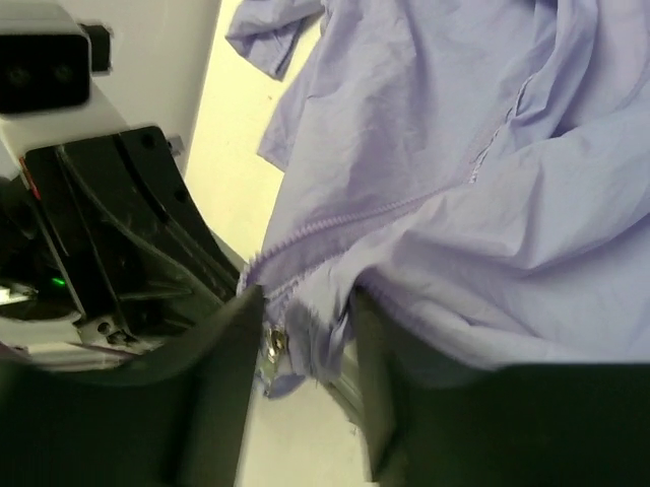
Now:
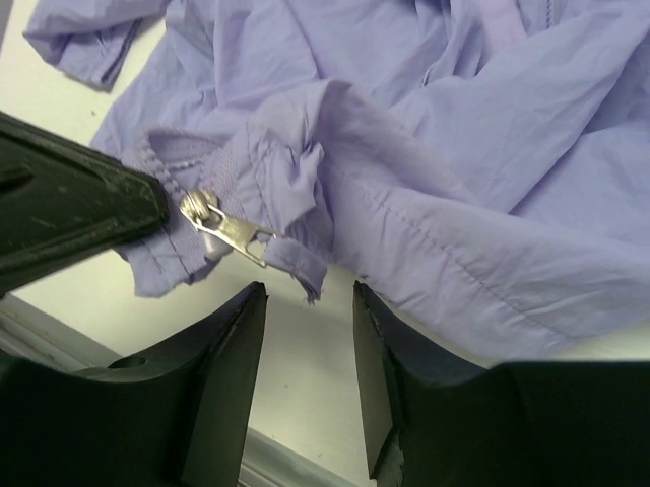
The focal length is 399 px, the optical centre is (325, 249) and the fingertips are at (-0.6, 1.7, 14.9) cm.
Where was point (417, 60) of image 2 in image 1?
[522, 69]
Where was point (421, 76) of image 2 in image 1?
[516, 92]
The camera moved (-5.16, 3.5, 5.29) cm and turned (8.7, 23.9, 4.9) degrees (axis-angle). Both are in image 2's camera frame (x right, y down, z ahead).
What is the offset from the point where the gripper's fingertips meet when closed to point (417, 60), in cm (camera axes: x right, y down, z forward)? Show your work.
Match in image 1: (522, 69)
Lens distortion: small
Corrected for the turn = (522, 69) rotated by (-8.7, -23.9, -4.9) degrees = (326, 144)
Shift in x = 326 − 417 = -91 px
Pixels from centre = 326 − 325 = 1 px
Depth = (focal length × move right − pixels from centre × move ahead) ÷ shift = (399 × (-5.16) − 1 × 5.29) ÷ (-91) = (-2058.84 − 5.29) ÷ (-91) = -2064.13 ÷ (-91) = 22.7 cm
Right of the camera ≈ 5.3 cm
Down from the camera ≈ -10.9 cm
Offset = (right, down, depth) − fingertips = (5.3, -10.9, 22.7) − (-0.6, 1.7, 14.9) = (5.9, -12.6, 7.8) cm
Would closing now pinch that exact spot? no
